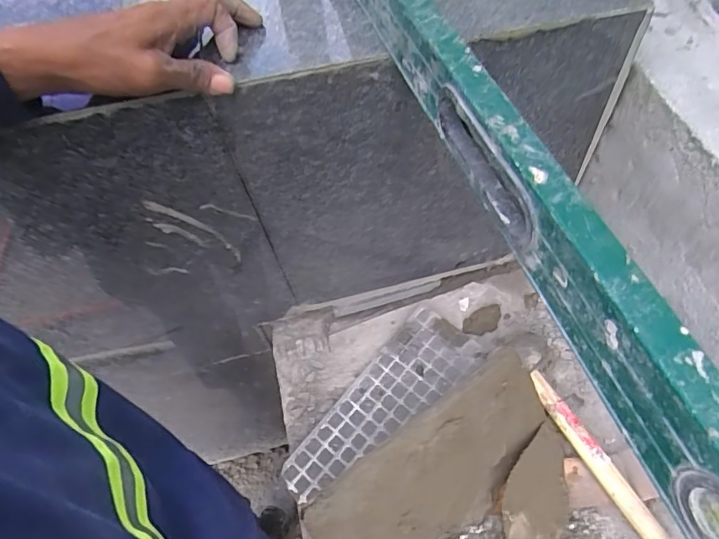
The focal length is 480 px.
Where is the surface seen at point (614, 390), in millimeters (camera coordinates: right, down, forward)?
(123, 58, 223)

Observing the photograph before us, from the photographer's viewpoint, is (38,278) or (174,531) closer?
(174,531)

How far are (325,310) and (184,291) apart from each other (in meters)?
0.213

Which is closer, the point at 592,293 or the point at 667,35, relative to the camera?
the point at 592,293

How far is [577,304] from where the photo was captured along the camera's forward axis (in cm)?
23.3

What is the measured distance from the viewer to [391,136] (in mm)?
475

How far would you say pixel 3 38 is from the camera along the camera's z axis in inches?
12.86

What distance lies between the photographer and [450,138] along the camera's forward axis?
1.065 ft

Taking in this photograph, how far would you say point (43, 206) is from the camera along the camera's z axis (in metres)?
0.457

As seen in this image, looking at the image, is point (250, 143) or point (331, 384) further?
point (331, 384)

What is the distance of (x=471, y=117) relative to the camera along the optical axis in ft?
0.928

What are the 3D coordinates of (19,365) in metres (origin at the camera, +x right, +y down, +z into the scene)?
(-0.208, 0.059, 0.307)

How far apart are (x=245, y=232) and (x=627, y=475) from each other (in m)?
0.556

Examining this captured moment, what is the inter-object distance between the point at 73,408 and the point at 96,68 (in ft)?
0.774

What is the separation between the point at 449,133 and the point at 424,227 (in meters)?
0.300

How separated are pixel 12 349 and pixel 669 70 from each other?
621 mm

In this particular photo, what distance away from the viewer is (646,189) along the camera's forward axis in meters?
0.509

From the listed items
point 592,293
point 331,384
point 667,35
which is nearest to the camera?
point 592,293

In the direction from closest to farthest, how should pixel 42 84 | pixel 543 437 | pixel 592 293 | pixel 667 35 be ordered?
pixel 592 293 → pixel 42 84 → pixel 667 35 → pixel 543 437

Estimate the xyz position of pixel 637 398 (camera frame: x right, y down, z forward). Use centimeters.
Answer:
(12.6, 5.8, 20.8)

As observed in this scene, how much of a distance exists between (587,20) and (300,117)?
277mm

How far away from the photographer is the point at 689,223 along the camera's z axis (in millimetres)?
456

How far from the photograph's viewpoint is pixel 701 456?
0.178 m
